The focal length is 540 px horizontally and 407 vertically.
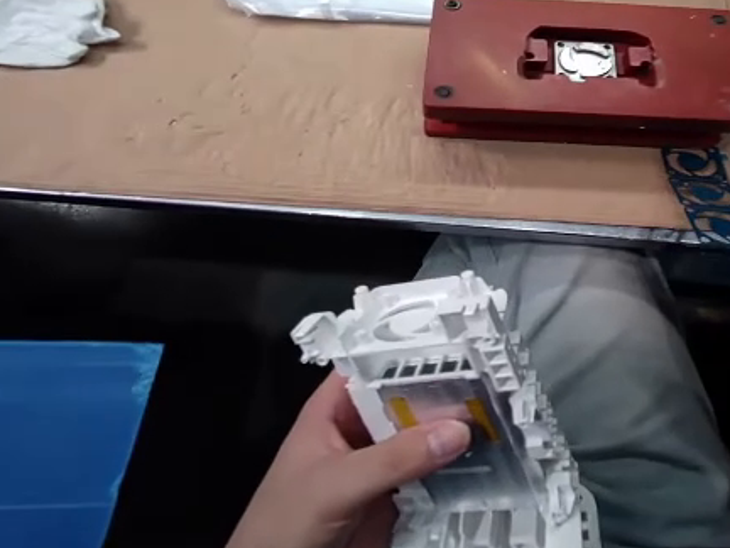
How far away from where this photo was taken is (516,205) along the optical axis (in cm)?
34.8

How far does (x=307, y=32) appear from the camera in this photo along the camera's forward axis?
38.0 cm

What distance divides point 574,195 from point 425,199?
101 millimetres

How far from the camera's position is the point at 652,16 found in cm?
28.6

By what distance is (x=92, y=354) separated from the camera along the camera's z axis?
1.424 ft

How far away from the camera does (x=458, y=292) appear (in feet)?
0.832

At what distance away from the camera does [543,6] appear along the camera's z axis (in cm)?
29.8

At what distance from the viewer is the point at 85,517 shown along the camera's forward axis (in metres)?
0.437

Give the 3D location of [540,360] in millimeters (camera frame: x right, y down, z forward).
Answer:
(127, 80, 417)

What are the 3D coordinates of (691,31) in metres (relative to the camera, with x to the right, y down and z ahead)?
(0.211, -0.200, 0.282)

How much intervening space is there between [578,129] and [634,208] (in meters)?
0.082

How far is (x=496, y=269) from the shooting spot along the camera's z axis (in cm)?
43.2

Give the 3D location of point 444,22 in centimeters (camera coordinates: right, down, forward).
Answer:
(4.6, -20.7, 30.3)

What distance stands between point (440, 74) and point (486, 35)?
0.162ft

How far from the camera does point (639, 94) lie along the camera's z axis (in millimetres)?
285
